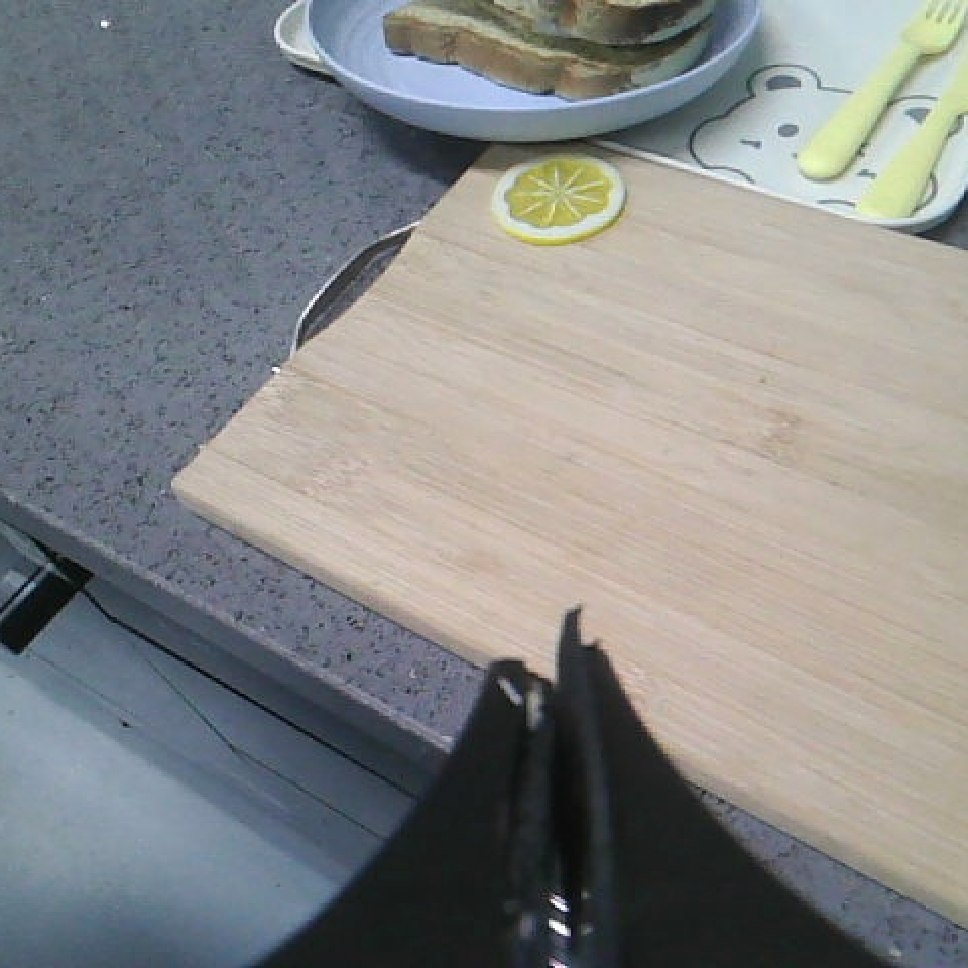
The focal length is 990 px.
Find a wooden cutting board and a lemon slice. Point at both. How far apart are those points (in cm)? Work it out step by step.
Wooden cutting board: pixel (845, 474), depth ≈ 33.6 cm
Lemon slice: pixel (559, 200), depth ≈ 43.1 cm
Difference in the image plane ≈ 15.1 cm
Depth difference = 43.1 - 33.6 = 9.5 cm
Distance = √(difference in the image plane² + depth difference²) = √(15.1² + 9.5²) = 17.8 cm
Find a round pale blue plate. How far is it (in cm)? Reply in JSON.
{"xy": [347, 39], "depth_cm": 50.6}
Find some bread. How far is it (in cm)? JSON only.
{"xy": [478, 35], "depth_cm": 47.7}
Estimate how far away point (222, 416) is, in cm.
40.3
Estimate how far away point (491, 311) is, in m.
0.400
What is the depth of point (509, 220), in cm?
42.8
